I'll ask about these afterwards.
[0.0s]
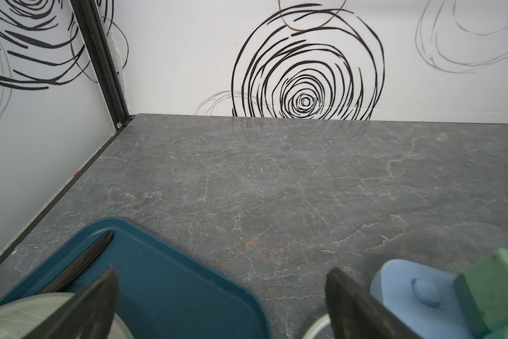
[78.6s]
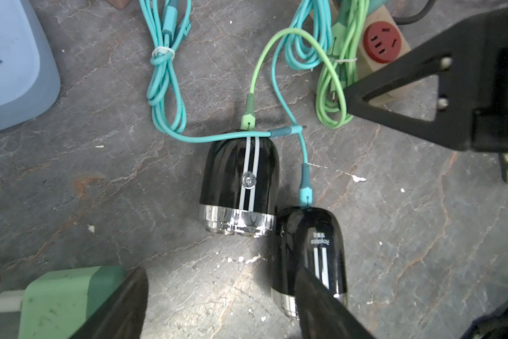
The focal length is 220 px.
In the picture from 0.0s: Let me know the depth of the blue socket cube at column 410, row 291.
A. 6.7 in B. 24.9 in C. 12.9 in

A. 6.7 in

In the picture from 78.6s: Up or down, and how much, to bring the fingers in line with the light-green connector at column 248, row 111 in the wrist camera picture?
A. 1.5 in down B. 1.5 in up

B. 1.5 in up

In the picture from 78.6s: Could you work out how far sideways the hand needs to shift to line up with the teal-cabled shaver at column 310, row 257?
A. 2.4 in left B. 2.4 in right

B. 2.4 in right

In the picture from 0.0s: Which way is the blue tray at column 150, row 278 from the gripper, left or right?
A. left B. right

A. left

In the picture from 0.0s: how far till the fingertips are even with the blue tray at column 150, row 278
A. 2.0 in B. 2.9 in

B. 2.9 in

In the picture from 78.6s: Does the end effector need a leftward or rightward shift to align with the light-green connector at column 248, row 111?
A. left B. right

B. right

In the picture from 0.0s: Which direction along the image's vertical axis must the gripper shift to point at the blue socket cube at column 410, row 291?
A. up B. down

B. down

